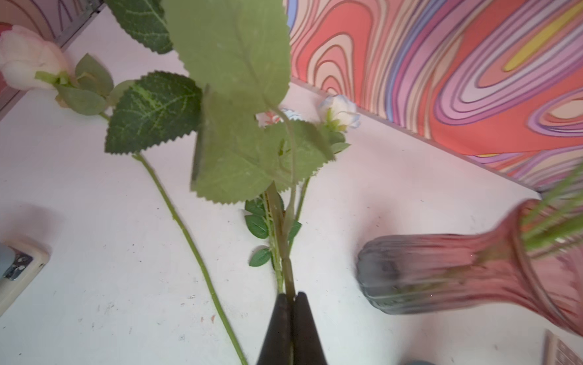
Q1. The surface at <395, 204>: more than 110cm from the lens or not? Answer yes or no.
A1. No

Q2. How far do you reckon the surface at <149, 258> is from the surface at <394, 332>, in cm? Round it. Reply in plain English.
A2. Just about 36cm.

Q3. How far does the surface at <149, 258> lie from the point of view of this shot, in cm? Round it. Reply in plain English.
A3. 26cm from the camera.

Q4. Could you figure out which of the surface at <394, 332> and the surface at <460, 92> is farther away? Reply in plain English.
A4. It would be the surface at <460, 92>.

